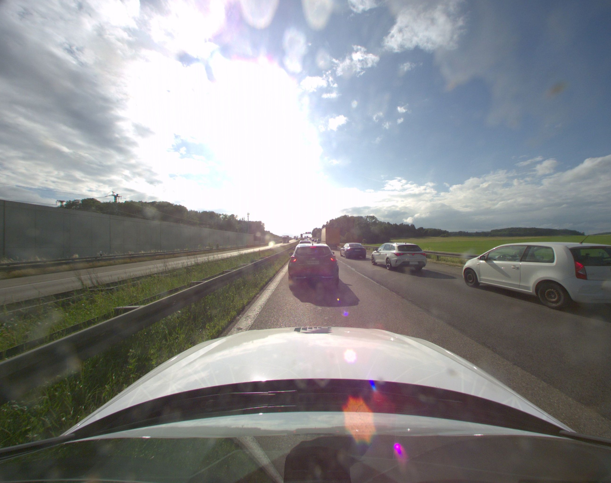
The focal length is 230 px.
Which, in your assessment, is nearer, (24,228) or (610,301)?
(610,301)

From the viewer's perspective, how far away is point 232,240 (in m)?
77.3

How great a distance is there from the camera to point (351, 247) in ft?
64.8

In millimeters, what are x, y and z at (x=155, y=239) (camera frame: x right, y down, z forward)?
(-25425, -118, 37579)

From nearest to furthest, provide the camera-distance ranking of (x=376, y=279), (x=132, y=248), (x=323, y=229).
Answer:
1. (x=376, y=279)
2. (x=132, y=248)
3. (x=323, y=229)

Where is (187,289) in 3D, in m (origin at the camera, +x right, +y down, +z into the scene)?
(-2.13, 0.85, 3.99)

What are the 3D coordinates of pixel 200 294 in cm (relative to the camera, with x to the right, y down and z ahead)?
(-216, 106, 452)

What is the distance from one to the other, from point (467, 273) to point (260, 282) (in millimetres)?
7088

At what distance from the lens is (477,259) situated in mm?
7271

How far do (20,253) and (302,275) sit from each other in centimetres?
2771

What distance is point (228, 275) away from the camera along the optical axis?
20.0ft

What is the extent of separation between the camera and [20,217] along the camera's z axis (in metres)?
20.0

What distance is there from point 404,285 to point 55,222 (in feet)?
106

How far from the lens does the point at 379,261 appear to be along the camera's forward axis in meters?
13.6

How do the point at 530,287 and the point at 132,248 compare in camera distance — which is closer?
the point at 530,287

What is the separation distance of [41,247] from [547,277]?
34636 millimetres

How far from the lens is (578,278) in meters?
4.71

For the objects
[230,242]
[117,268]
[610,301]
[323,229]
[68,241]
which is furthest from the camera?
[230,242]

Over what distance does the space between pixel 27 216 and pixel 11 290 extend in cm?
1756

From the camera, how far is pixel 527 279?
5610 millimetres

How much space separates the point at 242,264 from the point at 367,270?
6469 millimetres

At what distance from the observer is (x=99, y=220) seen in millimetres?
27662
